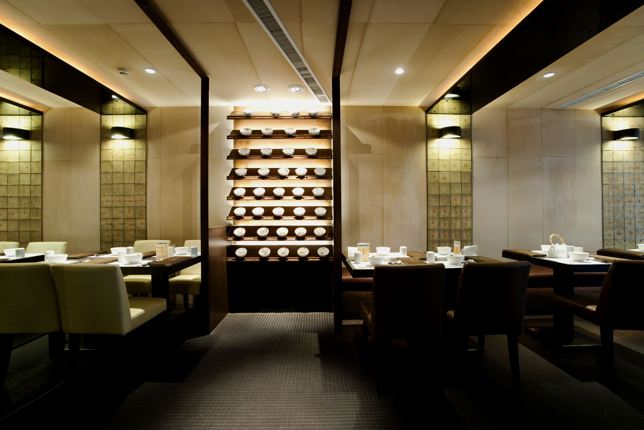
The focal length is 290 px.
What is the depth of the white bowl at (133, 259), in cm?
244.4
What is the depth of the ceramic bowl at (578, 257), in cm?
230.5
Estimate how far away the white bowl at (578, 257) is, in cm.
230.5
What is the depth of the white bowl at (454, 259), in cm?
234.1
